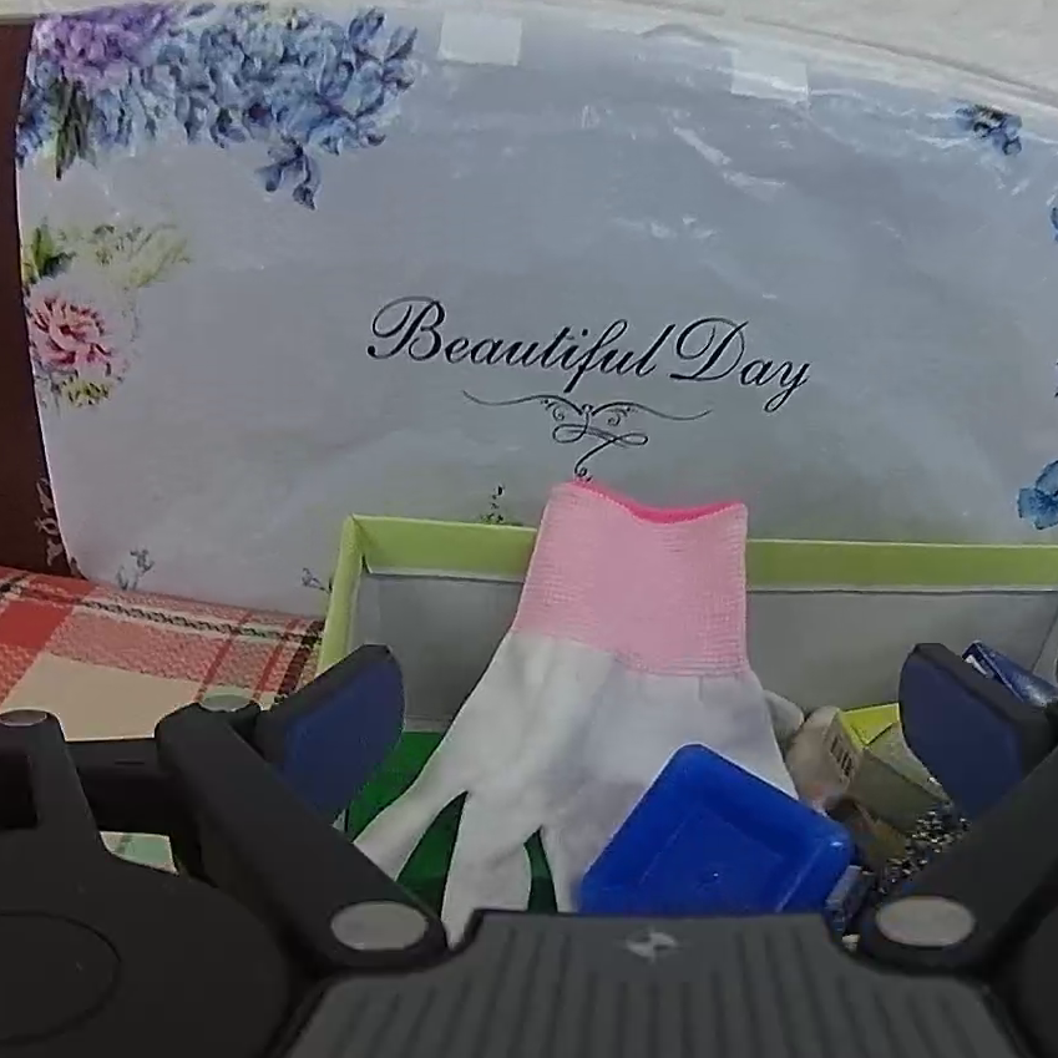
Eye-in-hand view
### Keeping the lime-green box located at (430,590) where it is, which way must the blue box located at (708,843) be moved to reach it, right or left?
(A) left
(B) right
A

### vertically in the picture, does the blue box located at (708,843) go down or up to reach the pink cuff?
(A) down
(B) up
B

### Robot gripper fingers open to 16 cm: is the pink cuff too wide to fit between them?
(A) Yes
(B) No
B

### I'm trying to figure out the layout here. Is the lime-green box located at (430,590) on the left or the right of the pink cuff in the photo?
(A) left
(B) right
A

